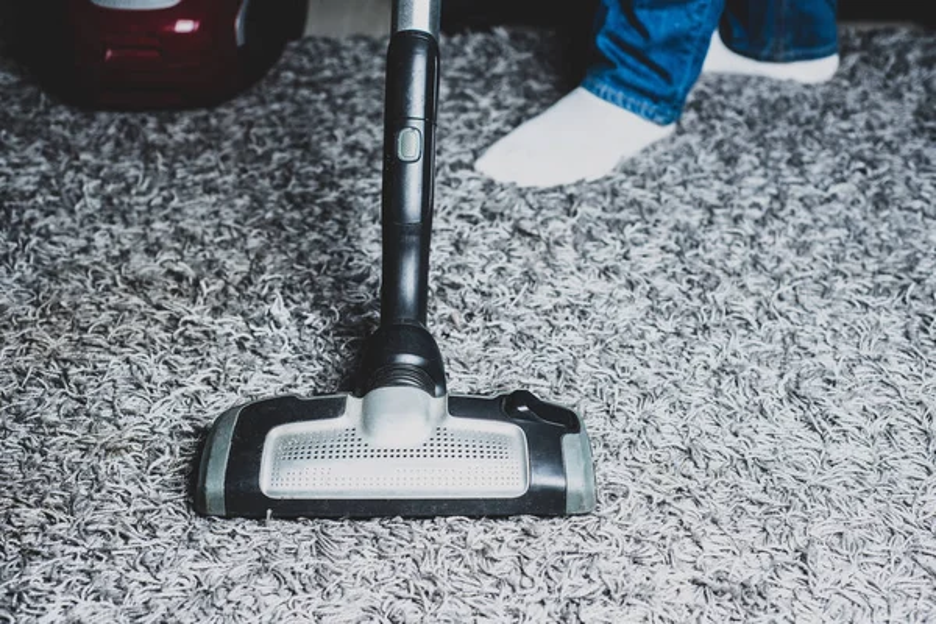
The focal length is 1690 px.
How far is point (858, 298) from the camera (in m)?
1.476
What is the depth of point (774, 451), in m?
1.309
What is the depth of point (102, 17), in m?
1.609
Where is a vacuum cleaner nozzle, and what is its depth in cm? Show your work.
Location: (397, 459)
Edge pixels: (203, 459), (590, 456)
Apparent size = √((590 - 203)² + (459 - 456)²) = 387 px
True size ≈ 27.5 cm
Depth = focal length × true size / apparent size = 1690 × 27.5 / 387 = 120.1 cm
